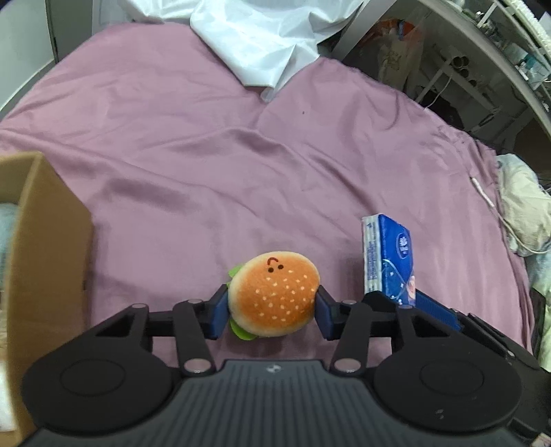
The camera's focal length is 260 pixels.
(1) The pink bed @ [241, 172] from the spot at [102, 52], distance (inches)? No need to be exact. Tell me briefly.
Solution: Around 13 inches, point to point.
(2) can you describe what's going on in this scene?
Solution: a black gripper is reaching over a surface covered in wrinkled pinkish-purple fabric, with a round orange and green toy-like item between its jaws. a small blue and white box is by the right jaw, and a cardboard box sits at the left edge. there's some white cloth at the top and some clutter in the upper right.
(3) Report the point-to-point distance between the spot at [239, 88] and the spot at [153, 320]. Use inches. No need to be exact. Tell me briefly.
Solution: ~11 inches
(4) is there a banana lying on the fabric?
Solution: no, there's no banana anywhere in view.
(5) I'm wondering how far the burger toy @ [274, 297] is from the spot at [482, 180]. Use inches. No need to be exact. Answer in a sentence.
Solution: My estimate is 19 inches.
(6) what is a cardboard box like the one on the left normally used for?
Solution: storing or carrying things
